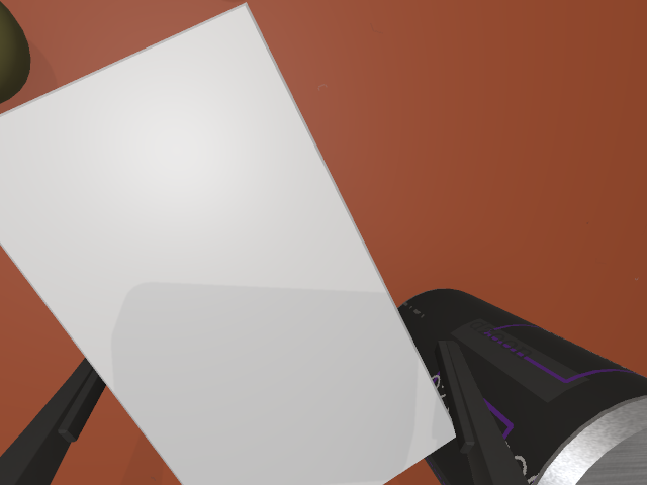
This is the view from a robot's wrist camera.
Pick the farther one: the can at (536, 394) or the surface at (608, 180). the surface at (608, 180)
Is it the surface at (438, 278) or the box at (215, 267) that's closer to the camera? the box at (215, 267)
I need to know: is the surface at (417, 481) over 10 cm from the camera? (Y/N) Y
What's the distance between the box at (215, 267) and the can at (536, 394) (centimeters)? 9.5 cm
Estimate the real-world distance between the surface at (438, 278) and the surface at (608, 180). Report lengths in centimeters. 11.7 cm
The surface at (444, 332) and the surface at (352, 107): which of them is farther from the lens? the surface at (352, 107)
How far away from the viewer does the surface at (281, 9) sit (centimeters)? 15.6 cm
From where this photo was taken, how far away is the surface at (292, 78) (centimeters)? 16.2 cm
